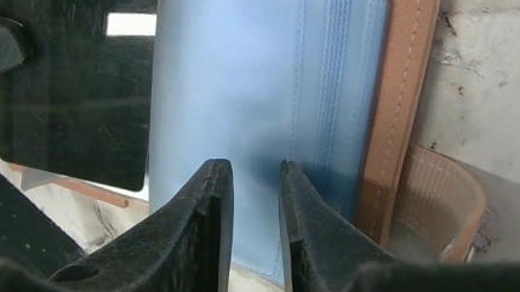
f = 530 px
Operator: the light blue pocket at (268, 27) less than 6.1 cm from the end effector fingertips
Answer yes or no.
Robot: Yes
